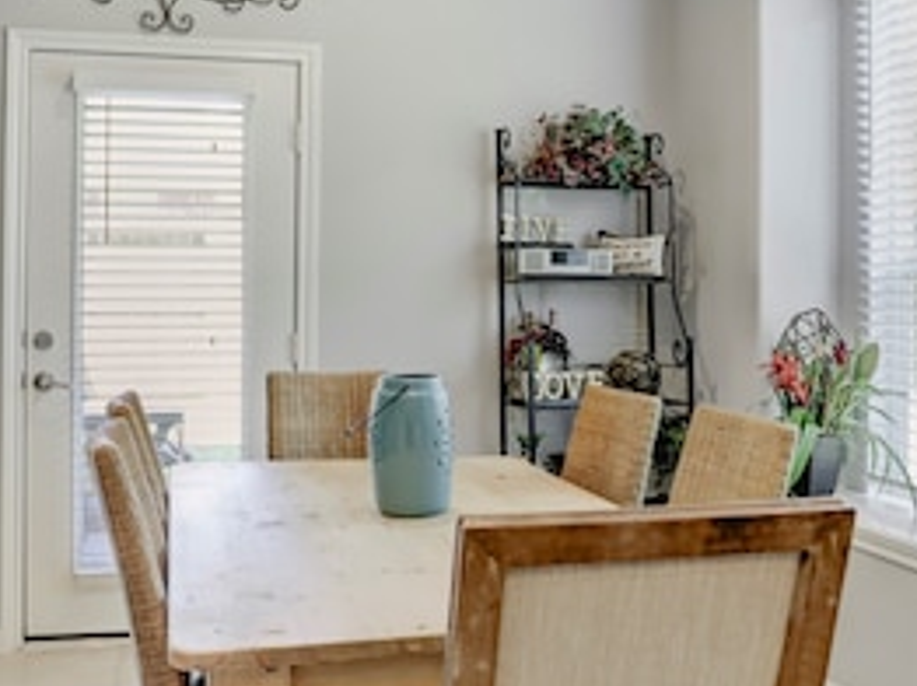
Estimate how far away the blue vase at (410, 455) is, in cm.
210.4
